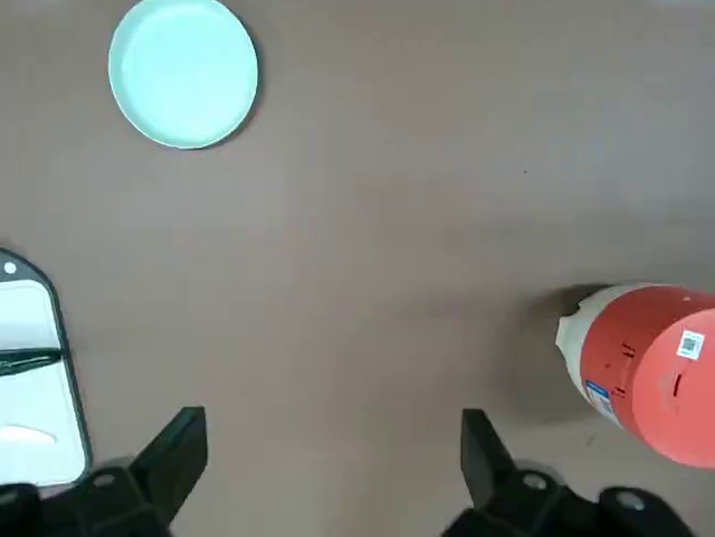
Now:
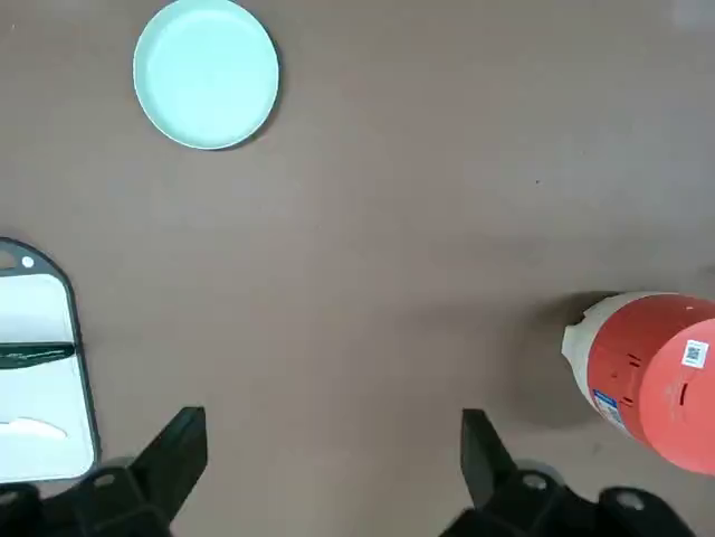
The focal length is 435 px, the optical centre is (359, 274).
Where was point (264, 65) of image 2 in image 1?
[241, 60]
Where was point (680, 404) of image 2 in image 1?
[674, 395]
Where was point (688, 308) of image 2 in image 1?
[685, 299]
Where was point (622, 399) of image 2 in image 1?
[615, 390]
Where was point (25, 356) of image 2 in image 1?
[10, 363]
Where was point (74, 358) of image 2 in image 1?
[61, 364]
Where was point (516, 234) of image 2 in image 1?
[506, 225]
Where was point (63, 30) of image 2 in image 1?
[35, 29]
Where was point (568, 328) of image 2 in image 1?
[562, 319]
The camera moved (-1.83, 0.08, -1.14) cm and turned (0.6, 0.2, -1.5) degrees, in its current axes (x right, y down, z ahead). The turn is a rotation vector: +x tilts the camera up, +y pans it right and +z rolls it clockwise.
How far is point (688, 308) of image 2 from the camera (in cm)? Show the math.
Same point in image 1: (685, 299)
Lens distortion: small
Corrected for the turn = (685, 299) rotated by (-0.6, -0.2, 1.5) degrees = (682, 312)
Disparity in x = 682 − 688 = -6 px, too small to triangulate
Estimated depth ≈ 45.2 cm
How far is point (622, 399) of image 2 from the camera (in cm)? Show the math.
Same point in image 1: (615, 390)
Lens distortion: small
Corrected for the turn = (615, 390) rotated by (-0.6, -0.2, 1.5) degrees = (611, 401)
Disparity in x = 611 − 622 = -11 px
Pixels from centre = 611 − 359 = 252 px
Depth = (focal length × move right − pixels from centre × move ahead) ÷ disparity = (435 × (-1.83) − 252 × (-1.14)) ÷ (-11) = (-796.05 − (-287.28)) ÷ (-11) = -508.77 ÷ (-11) = 46.3 cm
